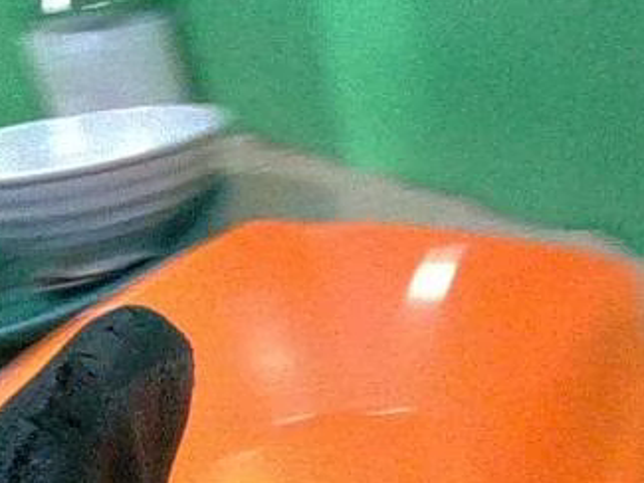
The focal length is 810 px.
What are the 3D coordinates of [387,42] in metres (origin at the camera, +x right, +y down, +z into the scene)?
(0.036, -0.107, 0.440)

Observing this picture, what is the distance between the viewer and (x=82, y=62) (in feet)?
1.880

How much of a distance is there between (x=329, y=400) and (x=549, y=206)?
16.9 cm

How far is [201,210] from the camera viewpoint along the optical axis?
40.5 centimetres

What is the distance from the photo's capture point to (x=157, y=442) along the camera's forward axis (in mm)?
88

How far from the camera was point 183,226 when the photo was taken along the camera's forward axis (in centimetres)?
39.8

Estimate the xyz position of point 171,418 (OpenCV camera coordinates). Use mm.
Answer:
(-17, 20, 93)

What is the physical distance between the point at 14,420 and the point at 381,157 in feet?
1.379

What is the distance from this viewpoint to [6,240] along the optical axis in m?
0.367

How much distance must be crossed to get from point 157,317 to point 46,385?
0.83 inches

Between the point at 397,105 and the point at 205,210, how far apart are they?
125 mm

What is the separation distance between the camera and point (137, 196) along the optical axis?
1.197ft

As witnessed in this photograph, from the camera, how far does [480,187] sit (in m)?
0.419

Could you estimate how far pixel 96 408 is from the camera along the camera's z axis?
2.95 inches

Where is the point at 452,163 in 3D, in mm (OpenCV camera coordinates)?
(71, -42, 430)

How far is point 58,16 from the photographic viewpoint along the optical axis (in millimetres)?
570

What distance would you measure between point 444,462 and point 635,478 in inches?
3.11

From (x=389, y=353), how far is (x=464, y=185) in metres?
0.178
